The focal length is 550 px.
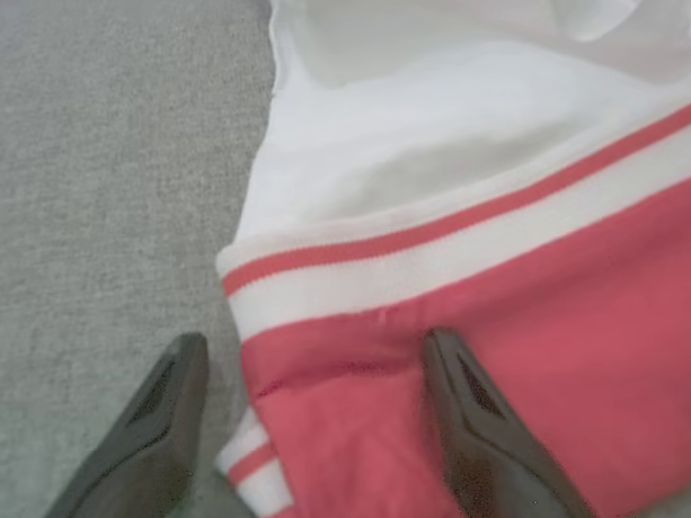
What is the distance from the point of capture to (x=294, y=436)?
0.084m

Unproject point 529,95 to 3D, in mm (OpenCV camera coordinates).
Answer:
(38, -34, 118)

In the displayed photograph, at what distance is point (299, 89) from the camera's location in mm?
136

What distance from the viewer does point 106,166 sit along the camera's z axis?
0.450 ft

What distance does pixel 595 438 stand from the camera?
86 millimetres

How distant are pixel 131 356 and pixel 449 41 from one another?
9.7 cm

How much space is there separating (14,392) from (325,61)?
0.323ft

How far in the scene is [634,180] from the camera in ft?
0.354

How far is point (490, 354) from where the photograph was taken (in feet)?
0.319

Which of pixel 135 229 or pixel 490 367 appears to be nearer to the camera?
pixel 490 367

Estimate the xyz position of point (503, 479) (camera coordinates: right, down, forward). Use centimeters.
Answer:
(2.1, 3.0, 7.3)

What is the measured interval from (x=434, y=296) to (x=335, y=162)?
0.035 meters

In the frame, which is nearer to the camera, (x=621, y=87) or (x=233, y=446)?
(x=233, y=446)

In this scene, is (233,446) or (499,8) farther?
(499,8)

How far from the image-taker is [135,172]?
135 millimetres

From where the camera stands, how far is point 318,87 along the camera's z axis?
5.32 inches

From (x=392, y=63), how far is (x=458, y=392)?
81mm

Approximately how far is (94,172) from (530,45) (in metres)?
0.107

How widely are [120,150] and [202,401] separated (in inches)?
3.16

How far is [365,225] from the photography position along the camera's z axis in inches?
4.15

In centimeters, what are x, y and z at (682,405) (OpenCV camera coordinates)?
(5.4, 2.3, 8.8)
